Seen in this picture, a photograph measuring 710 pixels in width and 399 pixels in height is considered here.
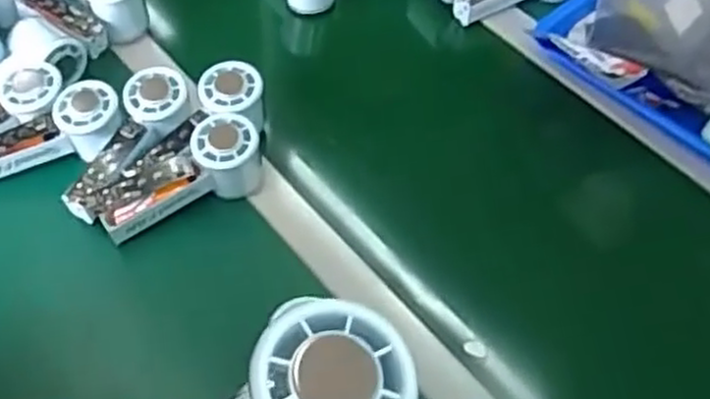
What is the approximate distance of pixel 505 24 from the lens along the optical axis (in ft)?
2.694

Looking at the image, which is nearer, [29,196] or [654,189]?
[29,196]

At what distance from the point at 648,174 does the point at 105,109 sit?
53.7 cm

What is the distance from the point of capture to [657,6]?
756 millimetres

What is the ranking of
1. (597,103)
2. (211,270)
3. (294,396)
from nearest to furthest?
1. (294,396)
2. (211,270)
3. (597,103)

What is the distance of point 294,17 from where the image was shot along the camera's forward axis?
32.32 inches

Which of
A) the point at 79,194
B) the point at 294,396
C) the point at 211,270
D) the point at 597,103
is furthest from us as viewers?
the point at 597,103

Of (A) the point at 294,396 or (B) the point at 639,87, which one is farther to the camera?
(B) the point at 639,87

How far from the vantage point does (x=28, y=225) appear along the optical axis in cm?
69.3

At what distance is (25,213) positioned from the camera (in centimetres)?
69.4

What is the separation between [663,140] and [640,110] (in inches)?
1.37

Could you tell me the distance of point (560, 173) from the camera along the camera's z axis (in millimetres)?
832

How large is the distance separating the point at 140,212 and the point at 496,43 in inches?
17.24

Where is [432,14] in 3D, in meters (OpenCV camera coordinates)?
(0.086, -0.209, 0.844)

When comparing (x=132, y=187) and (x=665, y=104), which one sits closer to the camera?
(x=132, y=187)

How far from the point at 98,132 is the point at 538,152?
18.63 inches

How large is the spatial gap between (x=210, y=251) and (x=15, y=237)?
0.197m

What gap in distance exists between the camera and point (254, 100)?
2.149ft

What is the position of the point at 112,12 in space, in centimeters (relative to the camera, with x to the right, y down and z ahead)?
(-24.2, -18.7, 71.4)

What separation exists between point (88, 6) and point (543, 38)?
0.445 m

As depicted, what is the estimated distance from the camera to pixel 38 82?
2.109 ft

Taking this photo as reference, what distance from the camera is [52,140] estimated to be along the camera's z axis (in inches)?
24.74

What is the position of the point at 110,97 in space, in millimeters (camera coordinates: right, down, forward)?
(-217, -90, 634)
